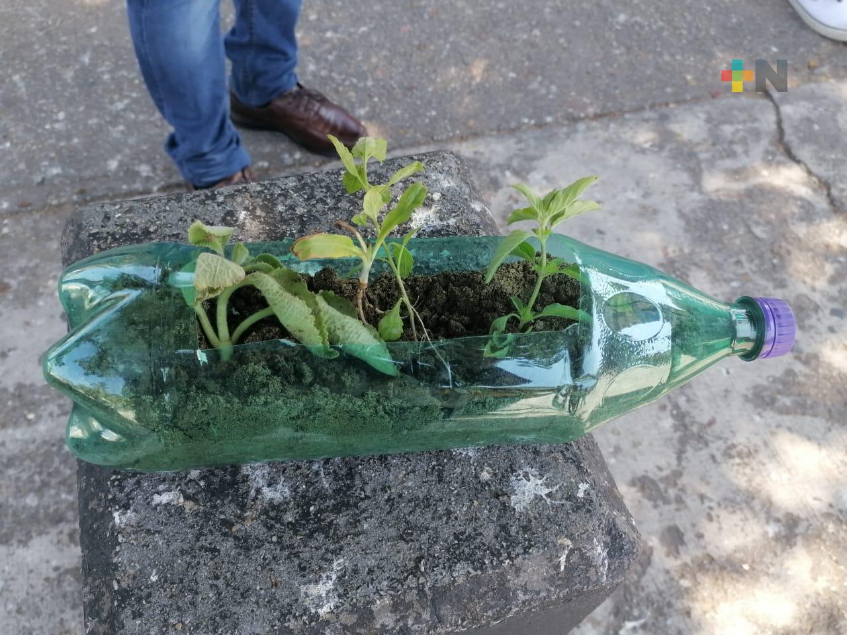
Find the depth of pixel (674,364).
505 mm.
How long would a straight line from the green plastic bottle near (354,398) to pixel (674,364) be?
164 mm.
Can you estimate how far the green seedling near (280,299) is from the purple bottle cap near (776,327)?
238 mm.
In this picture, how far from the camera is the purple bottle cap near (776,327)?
485 mm.
